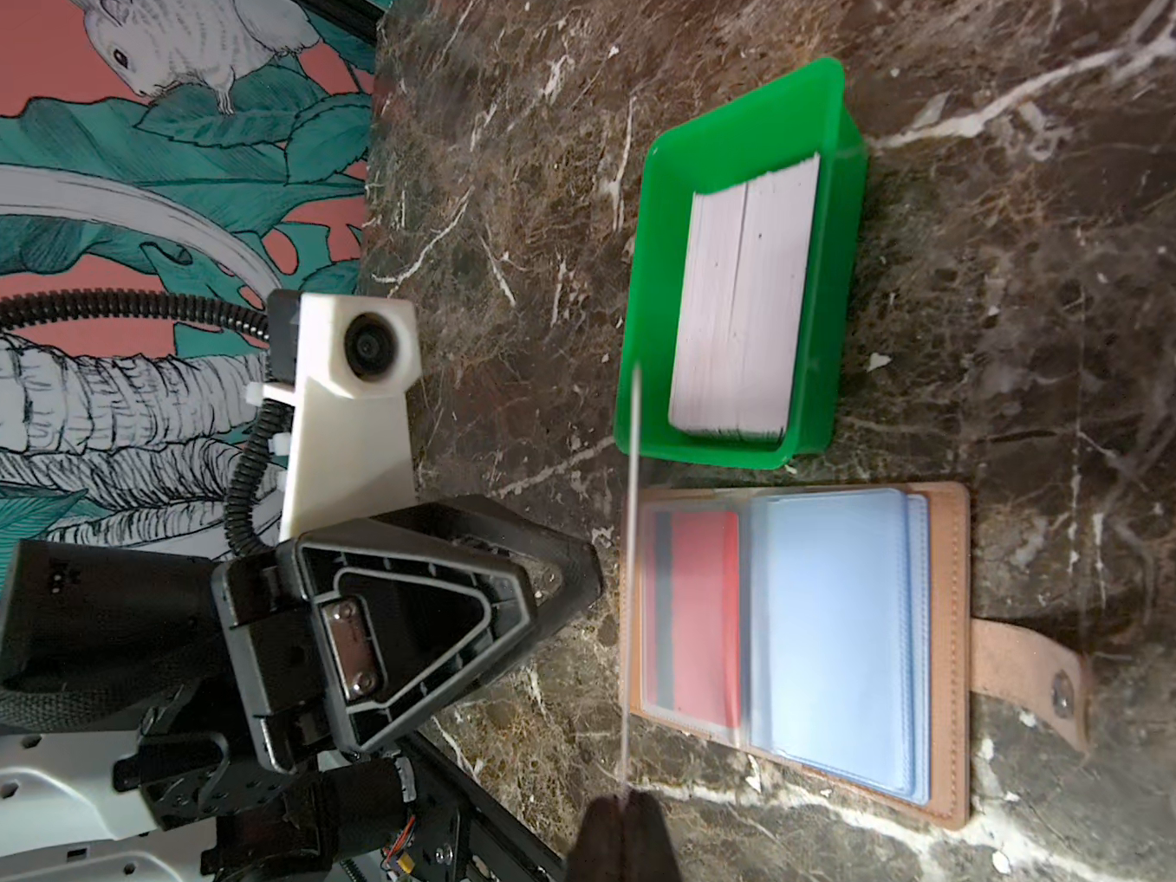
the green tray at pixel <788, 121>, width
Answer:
Just about 93 mm.
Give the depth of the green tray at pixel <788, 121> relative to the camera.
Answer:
Depth: 218 mm.
